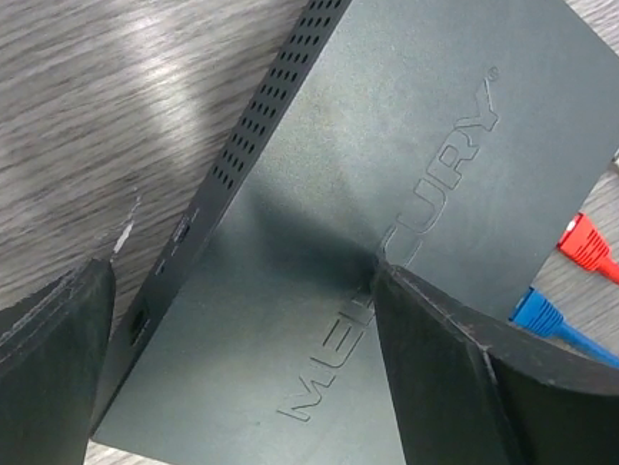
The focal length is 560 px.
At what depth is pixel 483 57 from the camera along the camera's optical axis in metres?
0.146

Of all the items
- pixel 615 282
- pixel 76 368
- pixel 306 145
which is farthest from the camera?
pixel 615 282

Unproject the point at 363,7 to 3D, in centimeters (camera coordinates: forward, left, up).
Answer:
(13.0, -1.3, 5.2)

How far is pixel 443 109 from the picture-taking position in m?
0.146

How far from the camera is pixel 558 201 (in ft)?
0.563

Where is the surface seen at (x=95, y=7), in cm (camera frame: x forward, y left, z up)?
(12.8, 5.1, 5.4)

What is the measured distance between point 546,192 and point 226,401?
10.8 cm

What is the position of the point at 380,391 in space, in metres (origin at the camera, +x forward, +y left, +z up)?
(0.168, -0.020, -0.046)

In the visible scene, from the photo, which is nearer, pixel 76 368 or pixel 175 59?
pixel 76 368

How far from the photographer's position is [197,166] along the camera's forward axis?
15.1cm

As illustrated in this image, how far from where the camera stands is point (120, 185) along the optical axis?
0.144m

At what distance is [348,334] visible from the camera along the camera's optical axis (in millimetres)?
157

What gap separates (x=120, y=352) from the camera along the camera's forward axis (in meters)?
0.145

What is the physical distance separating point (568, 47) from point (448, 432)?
11.1 centimetres

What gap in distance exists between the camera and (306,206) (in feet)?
0.458

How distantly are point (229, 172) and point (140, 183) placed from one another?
1.01 inches

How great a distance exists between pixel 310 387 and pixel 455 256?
5.4 centimetres

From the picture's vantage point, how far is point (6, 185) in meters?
0.133

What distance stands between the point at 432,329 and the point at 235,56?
86 millimetres

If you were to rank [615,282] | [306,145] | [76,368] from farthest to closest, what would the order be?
[615,282] → [306,145] → [76,368]

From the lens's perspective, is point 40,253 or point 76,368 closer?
point 76,368

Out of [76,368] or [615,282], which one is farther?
[615,282]
